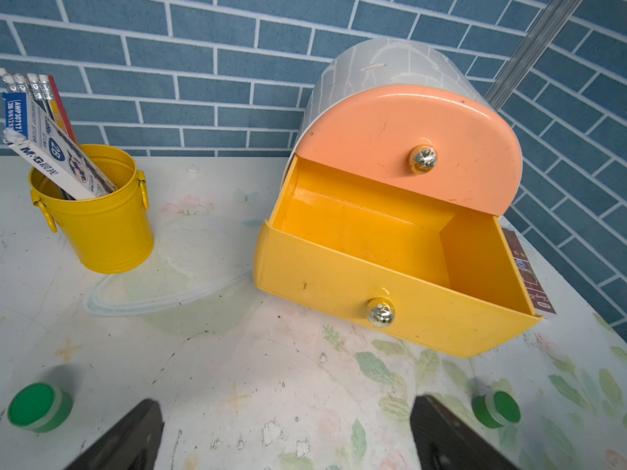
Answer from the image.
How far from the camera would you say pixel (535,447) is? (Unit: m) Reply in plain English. In camera coordinates, pixel (535,447) has a depth of 0.339m.
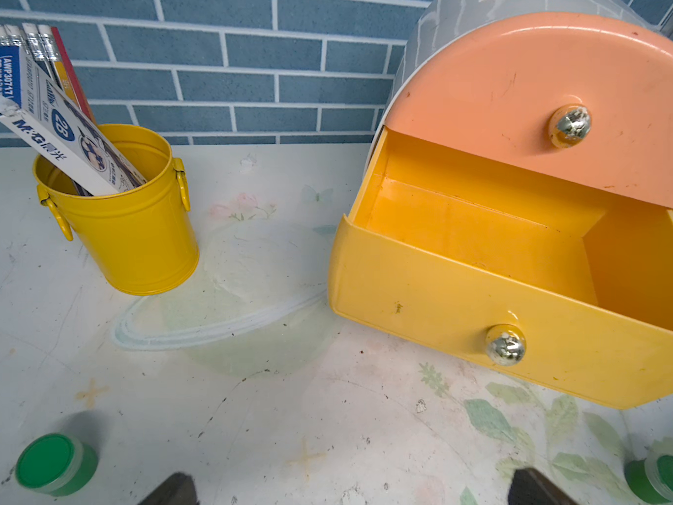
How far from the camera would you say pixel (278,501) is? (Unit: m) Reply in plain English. In camera coordinates, pixel (278,501) has a depth of 0.239m.
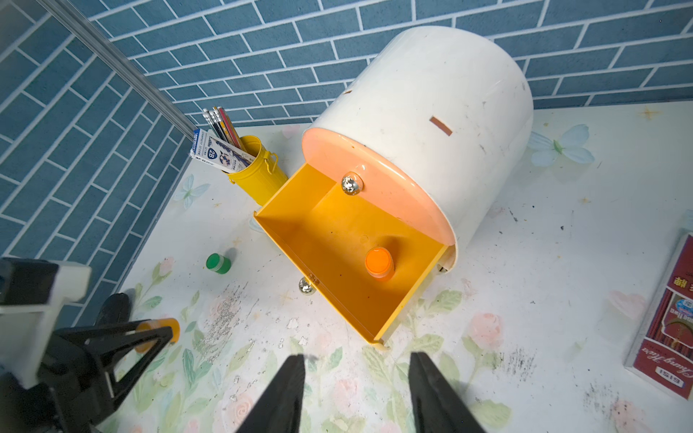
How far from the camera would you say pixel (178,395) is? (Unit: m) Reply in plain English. In camera coordinates, pixel (178,395) has a depth of 0.432m.
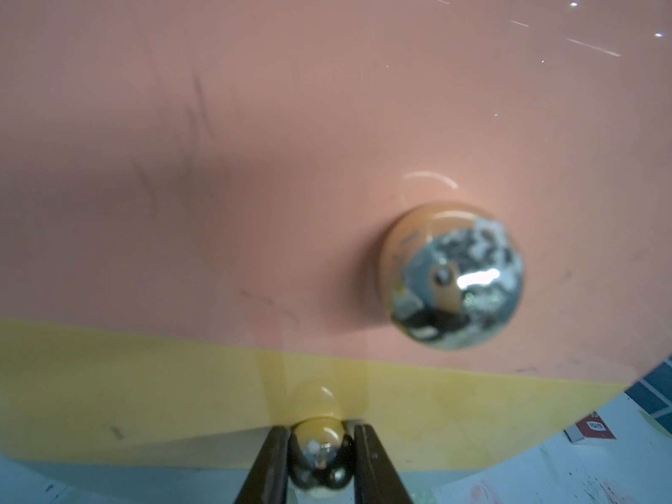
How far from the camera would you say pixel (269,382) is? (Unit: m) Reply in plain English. In camera coordinates, pixel (269,382) has a depth of 0.076m.
